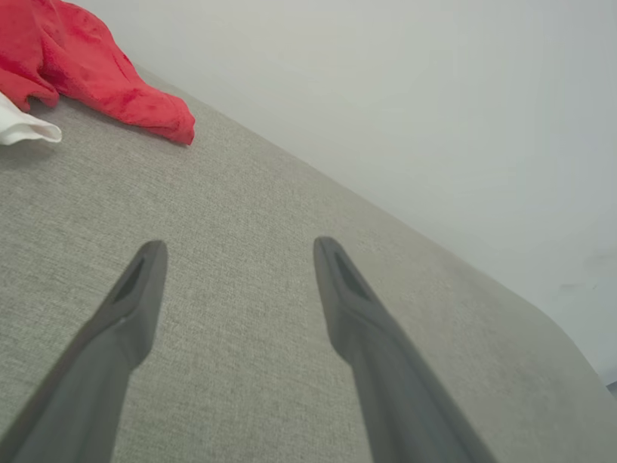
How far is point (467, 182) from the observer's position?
0.706 metres

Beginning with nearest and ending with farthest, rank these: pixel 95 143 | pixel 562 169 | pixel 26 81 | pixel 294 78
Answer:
1. pixel 26 81
2. pixel 95 143
3. pixel 294 78
4. pixel 562 169

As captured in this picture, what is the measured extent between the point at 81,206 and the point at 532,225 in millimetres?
811

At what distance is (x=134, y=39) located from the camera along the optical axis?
51.2cm

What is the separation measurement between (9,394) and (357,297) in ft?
0.460

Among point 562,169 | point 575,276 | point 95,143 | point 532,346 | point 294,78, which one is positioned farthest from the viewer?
point 575,276

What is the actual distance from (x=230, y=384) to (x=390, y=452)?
14.2 centimetres

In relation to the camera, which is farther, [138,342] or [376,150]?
[376,150]

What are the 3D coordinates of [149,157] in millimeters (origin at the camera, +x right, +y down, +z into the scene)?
(-120, -56, 266)

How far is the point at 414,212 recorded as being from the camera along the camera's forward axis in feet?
2.415

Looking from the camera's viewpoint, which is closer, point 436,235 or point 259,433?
point 259,433

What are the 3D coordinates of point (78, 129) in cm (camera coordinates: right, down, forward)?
(-16.0, -7.2, 23.7)

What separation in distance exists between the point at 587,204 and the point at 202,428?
0.834m

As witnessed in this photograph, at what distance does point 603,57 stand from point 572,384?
47.9 centimetres

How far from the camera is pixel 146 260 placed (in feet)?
0.291

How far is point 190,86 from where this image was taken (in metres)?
0.559

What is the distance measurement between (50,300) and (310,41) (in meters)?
0.508

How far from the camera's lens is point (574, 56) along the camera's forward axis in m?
0.588

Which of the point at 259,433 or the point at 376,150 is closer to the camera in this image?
the point at 259,433

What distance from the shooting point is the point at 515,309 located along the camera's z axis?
0.534m

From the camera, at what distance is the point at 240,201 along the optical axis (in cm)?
30.0

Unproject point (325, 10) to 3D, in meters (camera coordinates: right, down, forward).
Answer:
(0.023, -0.312, 0.517)

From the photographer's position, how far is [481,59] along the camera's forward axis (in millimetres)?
578
